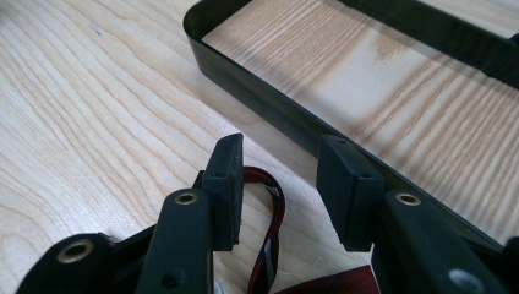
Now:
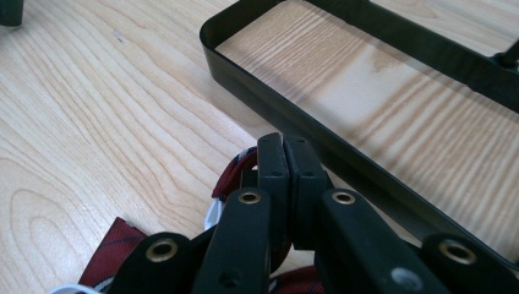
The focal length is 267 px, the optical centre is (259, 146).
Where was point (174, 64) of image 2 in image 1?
[158, 57]
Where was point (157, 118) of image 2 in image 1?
[140, 118]
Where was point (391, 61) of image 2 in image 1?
[396, 47]
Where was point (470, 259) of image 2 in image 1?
on the gripper
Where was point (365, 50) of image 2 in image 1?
[367, 36]
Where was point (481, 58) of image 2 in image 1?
[499, 39]
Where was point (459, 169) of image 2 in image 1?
[476, 165]
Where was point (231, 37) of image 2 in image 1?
[220, 25]
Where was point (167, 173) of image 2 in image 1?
[153, 179]
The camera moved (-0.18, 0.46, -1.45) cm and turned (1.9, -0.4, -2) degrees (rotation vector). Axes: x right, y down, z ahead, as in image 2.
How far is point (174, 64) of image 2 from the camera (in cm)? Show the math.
Same point in image 1: (158, 57)
Lens distortion: small
With the camera's turn undone = (158, 57) rotated by (-1.9, 0.4, 2) degrees = (164, 64)
Shift in x = 164 − 174 = -10 px
Pixels from centre = 164 − 259 = -95 px
Depth = (focal length × move right − pixels from centre × move ahead) ÷ shift = (267 × (-0.18) − (-95) × (-1.45)) ÷ (-10) = (-48.06 − 137.75) ÷ (-10) = -185.81 ÷ (-10) = 18.6 cm
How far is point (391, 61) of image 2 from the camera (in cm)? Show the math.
Same point in image 1: (396, 47)
Lens distortion: small
With the camera's turn undone = (396, 47) rotated by (-1.9, 0.4, 2) degrees = (400, 61)
Shift in x = 400 − 391 = 9 px, too small to triangulate
Depth by eye ≈ 17.0 cm
